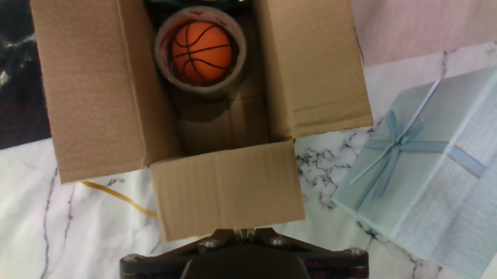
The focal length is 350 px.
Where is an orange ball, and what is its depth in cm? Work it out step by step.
Pixel: (200, 45)
Edge pixels: (172, 52), (231, 52)
Span in pixels = 231 - 172 = 59 px
Physical span ~ 5.9 cm
Depth = focal length * physical span / span in pixels = 350 * 5.9 / 59 = 35.0 cm
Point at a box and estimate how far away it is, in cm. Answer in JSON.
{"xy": [225, 188], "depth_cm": 25.2}
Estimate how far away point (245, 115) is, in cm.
39.3
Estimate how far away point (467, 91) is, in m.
0.274
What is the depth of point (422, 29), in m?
0.409
